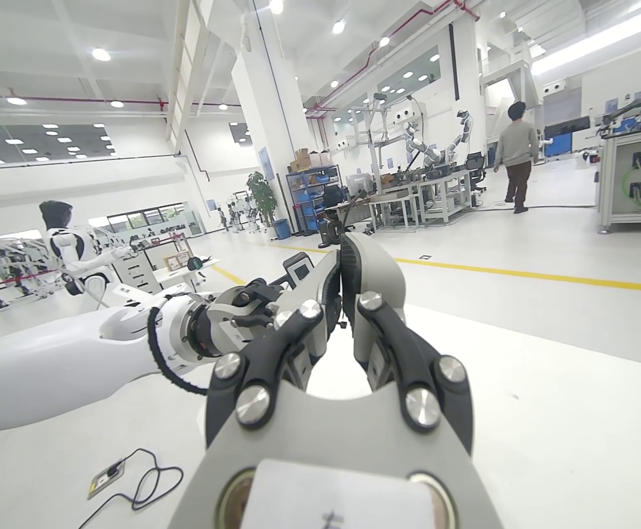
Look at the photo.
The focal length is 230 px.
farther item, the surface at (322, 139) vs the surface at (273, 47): the surface at (322, 139)
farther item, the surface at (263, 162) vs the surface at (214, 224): the surface at (214, 224)
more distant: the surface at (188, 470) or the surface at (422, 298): the surface at (422, 298)
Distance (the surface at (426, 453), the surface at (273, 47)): 6.09m
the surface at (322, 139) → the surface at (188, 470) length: 7.50m
